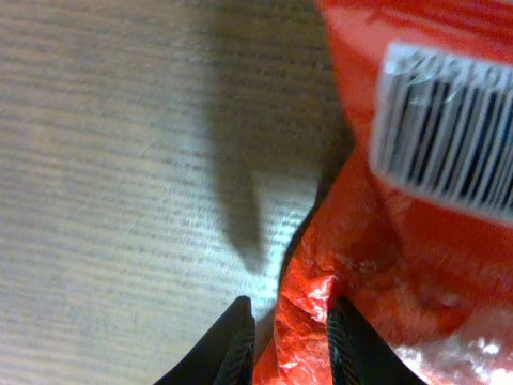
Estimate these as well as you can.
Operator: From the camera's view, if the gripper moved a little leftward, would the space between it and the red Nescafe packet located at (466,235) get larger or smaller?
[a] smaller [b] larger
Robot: [b]
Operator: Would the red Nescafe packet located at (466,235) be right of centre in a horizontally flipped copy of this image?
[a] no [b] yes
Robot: [a]
